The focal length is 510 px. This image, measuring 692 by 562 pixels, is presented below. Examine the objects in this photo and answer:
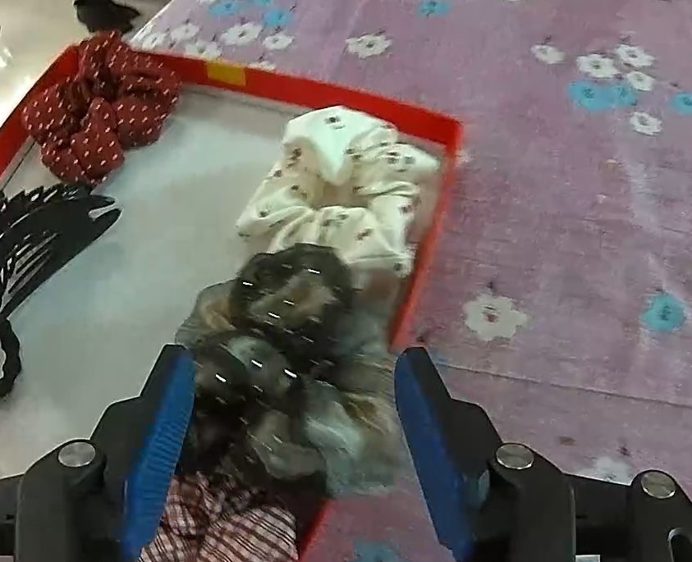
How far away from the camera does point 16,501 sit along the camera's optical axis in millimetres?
62

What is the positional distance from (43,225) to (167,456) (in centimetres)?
18.5

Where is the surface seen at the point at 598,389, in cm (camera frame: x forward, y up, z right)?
(20.3, -5.0, 11.3)

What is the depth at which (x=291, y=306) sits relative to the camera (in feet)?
0.563

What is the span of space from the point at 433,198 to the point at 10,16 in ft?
8.361

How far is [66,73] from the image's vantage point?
282 mm

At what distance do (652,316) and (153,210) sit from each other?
25.8 cm

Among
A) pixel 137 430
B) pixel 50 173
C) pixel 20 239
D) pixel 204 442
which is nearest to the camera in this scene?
pixel 137 430

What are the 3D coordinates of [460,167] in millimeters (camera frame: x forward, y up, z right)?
(255, 58, 61)

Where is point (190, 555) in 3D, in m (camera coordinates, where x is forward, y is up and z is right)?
(0.162, -0.104, -0.054)

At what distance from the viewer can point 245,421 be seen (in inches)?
6.07

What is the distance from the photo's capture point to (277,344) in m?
0.166

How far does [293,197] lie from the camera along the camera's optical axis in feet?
0.719

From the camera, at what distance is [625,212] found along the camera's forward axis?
0.235 m

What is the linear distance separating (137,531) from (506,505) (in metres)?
0.060

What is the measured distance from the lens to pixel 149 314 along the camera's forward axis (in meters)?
0.227

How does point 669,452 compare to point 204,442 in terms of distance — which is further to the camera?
point 669,452

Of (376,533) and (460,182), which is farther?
(460,182)

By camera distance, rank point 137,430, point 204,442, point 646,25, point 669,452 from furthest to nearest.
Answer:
point 646,25, point 669,452, point 204,442, point 137,430

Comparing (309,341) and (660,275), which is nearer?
(309,341)

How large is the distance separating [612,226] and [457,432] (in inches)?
7.44

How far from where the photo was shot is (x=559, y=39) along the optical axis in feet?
0.944

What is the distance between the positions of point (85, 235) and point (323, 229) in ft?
0.412
